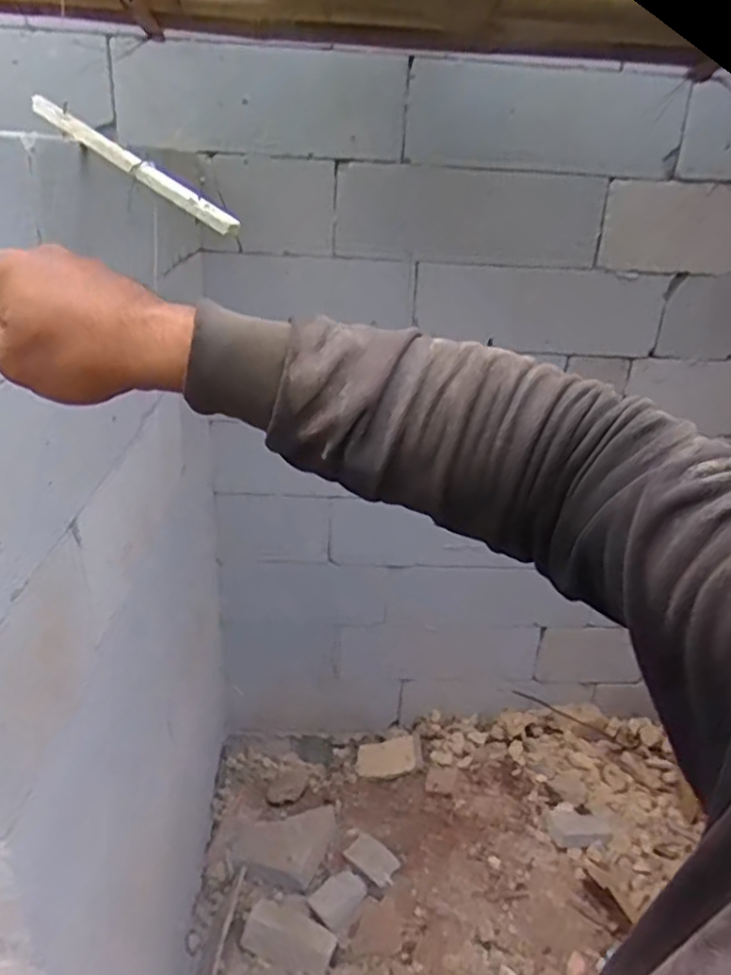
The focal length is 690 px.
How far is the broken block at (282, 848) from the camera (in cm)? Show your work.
Opposite edges: (230, 846), (329, 846)
Physical size ≈ 25.4 cm
Apparent size = 329 - 230 = 99 px
Distance from the camera = focal length × physical size / apparent size = 690 × 25.4 / 99 = 177.0 cm
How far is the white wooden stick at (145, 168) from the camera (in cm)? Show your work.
Opposite edges: (31, 99), (238, 232)
Physical size ≈ 27.0 cm
Apparent size = √((238 - 31)² + (232 - 99)²) = 246 px
Distance from the camera = focal length × physical size / apparent size = 690 × 27.0 / 246 = 75.7 cm
